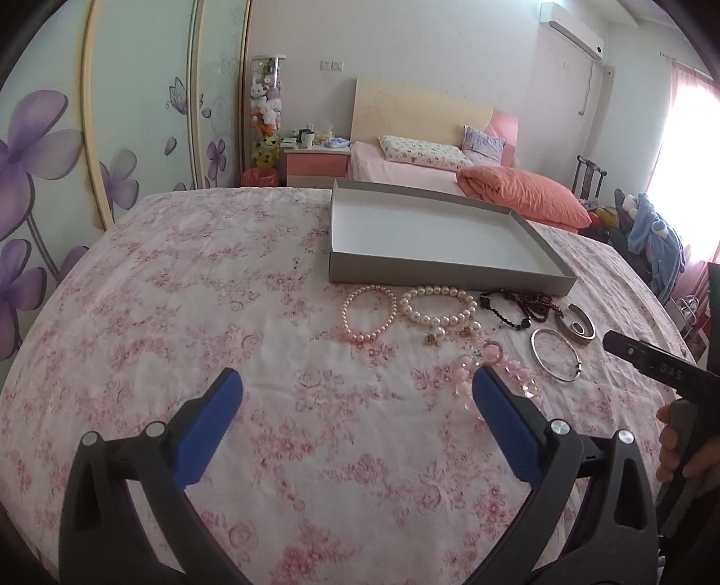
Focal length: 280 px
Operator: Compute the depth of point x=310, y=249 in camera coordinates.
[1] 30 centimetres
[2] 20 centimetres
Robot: [1] 30 centimetres
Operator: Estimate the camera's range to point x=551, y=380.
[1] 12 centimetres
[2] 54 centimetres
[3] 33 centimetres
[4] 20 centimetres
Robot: [4] 20 centimetres
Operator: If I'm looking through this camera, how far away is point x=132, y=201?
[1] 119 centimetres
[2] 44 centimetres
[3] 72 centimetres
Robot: [3] 72 centimetres
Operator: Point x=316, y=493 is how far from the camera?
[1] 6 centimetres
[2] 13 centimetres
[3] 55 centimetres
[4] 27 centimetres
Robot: [2] 13 centimetres
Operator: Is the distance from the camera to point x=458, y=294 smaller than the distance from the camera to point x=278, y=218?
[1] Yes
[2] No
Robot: [1] Yes
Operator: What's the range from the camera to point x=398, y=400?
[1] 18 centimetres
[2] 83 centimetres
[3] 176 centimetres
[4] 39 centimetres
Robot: [1] 18 centimetres
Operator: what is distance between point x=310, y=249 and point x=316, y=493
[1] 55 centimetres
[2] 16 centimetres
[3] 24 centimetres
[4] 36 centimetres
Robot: [3] 24 centimetres
